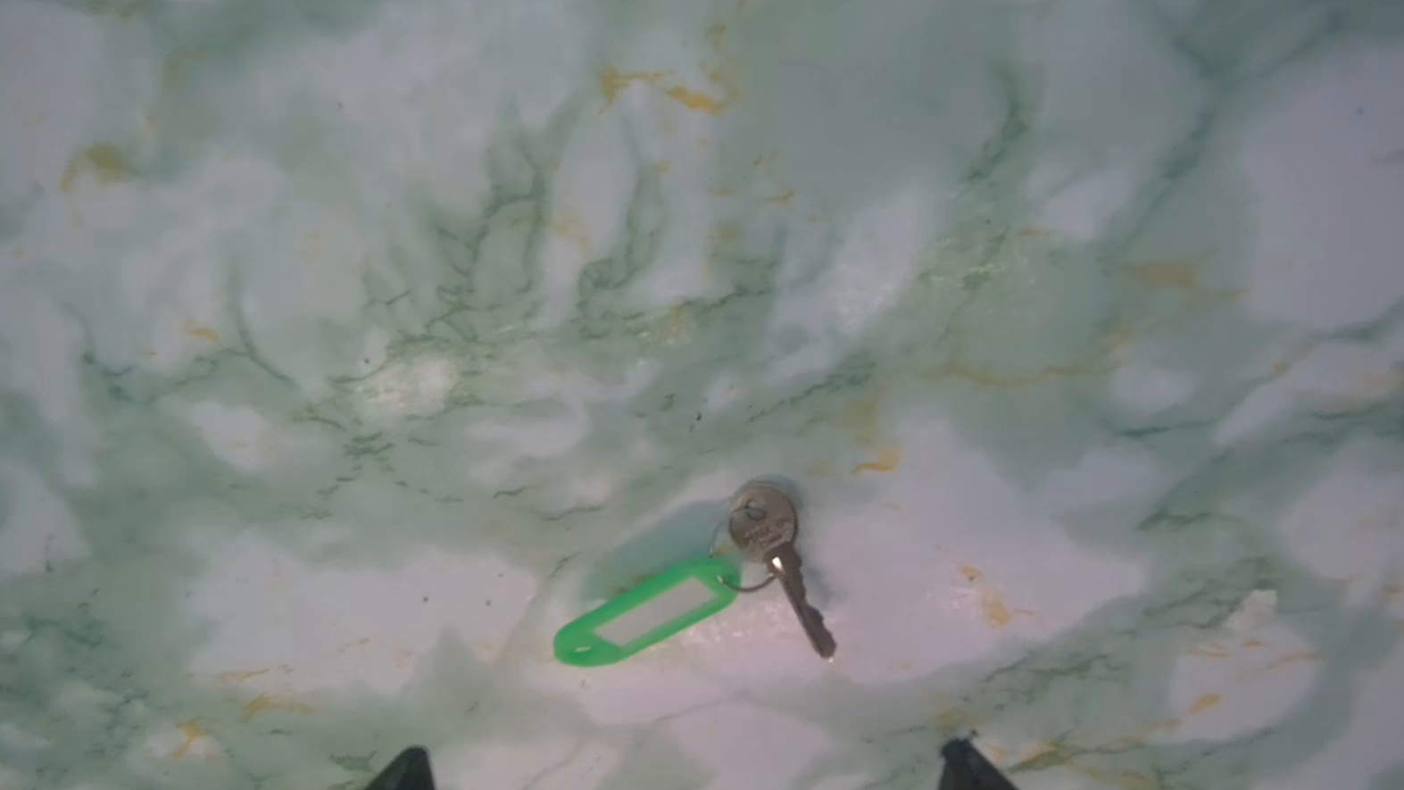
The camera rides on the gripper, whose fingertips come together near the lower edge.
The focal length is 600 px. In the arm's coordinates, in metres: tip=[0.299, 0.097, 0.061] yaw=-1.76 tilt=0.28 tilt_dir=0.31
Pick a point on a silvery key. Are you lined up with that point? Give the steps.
Silvery key: at (772, 533)
Where the gripper would land: (702, 615)
Offset right in the image ≈ 0.016 m
Offset up in the image ≈ 0.021 m
Image right, in the arm's axes = (cos(yaw), sin(yaw)) = (cos(-1.76), sin(-1.76)) = (-0.188, -0.982)
Image up, in the arm's axes = (-sin(yaw), cos(yaw)) = (0.982, -0.188)
Move = offset right · image right + offset up · image up = 0.016 · (-0.188, -0.982) + 0.021 · (0.982, -0.188) = (0.018, -0.020) m
Goal = tip + move = (0.299, 0.097) + (0.018, -0.020) = (0.317, 0.077) m
Length of the move = √(0.018² + (-0.020)²) = 0.027 m
Lined up (within 0.02 m)? 0.027 ≥ 0.02, so no
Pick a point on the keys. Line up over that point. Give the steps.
Keys: at (644, 613)
Where the gripper would land: (702, 615)
Offset right in the image ≈ -0.014 m
Offset up in the image ≈ -0.001 m
Image right, in the arm's axes = (cos(yaw), sin(yaw)) = (cos(-1.76), sin(-1.76)) = (-0.188, -0.982)
Image up, in the arm's axes = (-sin(yaw), cos(yaw)) = (0.982, -0.188)
Move = offset right · image right + offset up · image up = -0.014 · (-0.188, -0.982) + (-0.001) · (0.982, -0.188) = (0.002, 0.014) m
Goal = tip + move = (0.299, 0.097) + (0.002, 0.014) = (0.301, 0.111) m
Length of the move = √(0.002² + 0.014²) = 0.014 m
Lined up before moving (within 0.02 m)? 0.014 < 0.02, so yes
